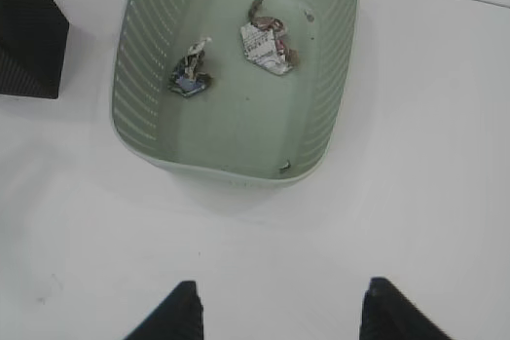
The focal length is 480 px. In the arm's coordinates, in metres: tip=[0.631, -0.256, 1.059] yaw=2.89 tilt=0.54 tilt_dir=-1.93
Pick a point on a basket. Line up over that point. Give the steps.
Basket: at (141, 85)
Where the gripper would land: (253, 259)
Gap right in the image ≈ -0.085 m
Gap up in the image ≈ 0.133 m
Image right, in the arm's axes = (cos(yaw), sin(yaw)) = (cos(2.89), sin(2.89)) = (-0.969, 0.249)
Image up, in the arm's axes = (-sin(yaw), cos(yaw)) = (-0.249, -0.969)
Move = gap right · image right + gap up · image up = -0.085 · (-0.969, 0.249) + 0.133 · (-0.249, -0.969) = (0.049, -0.150) m
Goal = tip + move = (0.631, -0.256) + (0.049, -0.150) = (0.680, -0.406) m
Length of the move = √(0.049² + (-0.150)²) = 0.158 m
Already lined up (within 0.02 m)? 0.158 ≥ 0.02, so no
